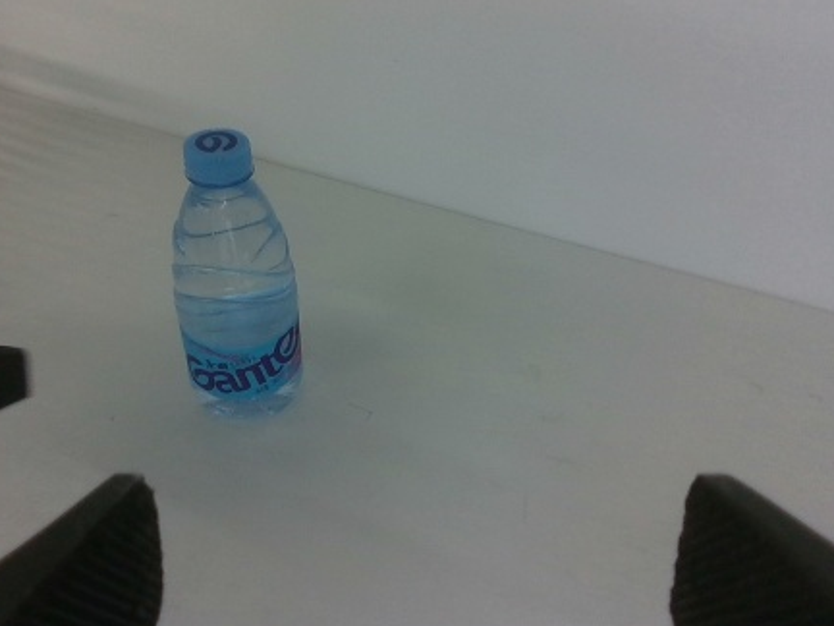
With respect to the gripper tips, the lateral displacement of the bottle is 0.079 m to the left.
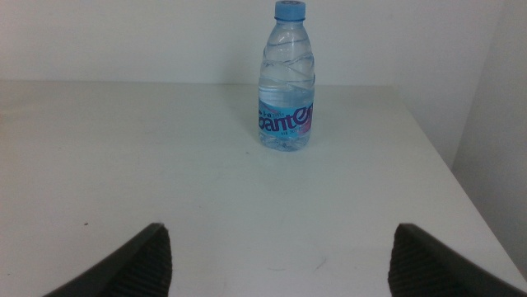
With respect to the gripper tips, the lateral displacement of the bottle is 0.017 m to the right.
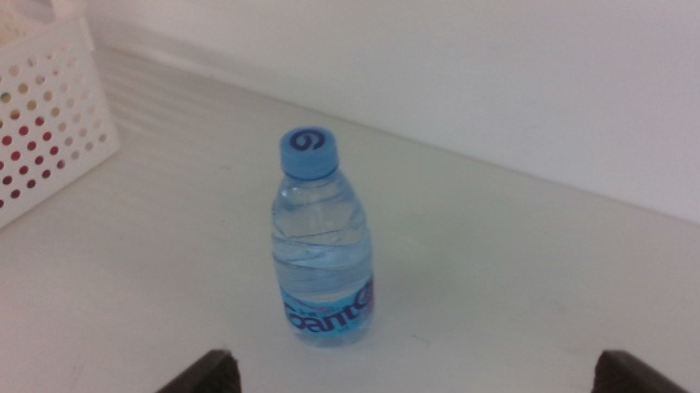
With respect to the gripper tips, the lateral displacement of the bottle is 0.045 m to the left.
